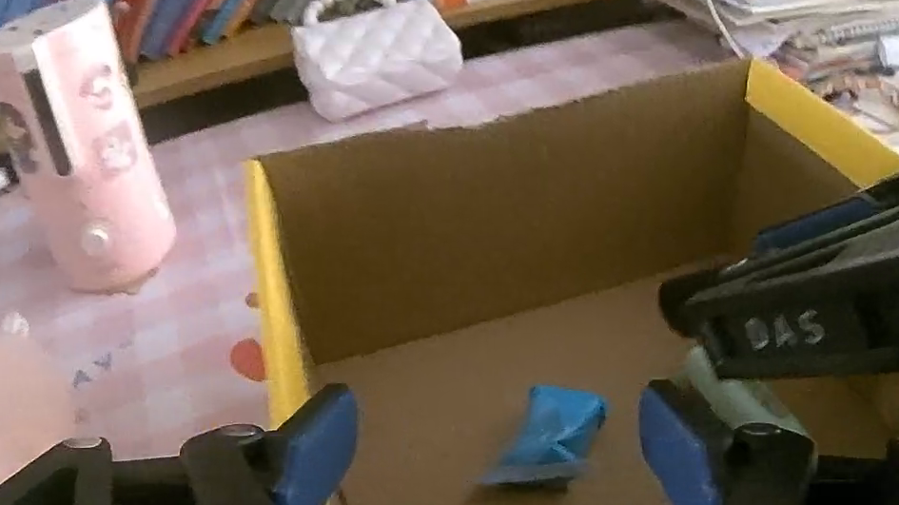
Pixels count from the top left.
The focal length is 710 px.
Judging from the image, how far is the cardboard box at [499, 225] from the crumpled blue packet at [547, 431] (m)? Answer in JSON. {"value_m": 0.097}
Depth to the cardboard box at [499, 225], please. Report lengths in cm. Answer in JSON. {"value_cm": 31.9}
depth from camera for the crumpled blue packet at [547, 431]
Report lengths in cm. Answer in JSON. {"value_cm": 26.7}
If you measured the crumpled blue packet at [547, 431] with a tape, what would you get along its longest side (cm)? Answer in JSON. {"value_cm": 4.6}
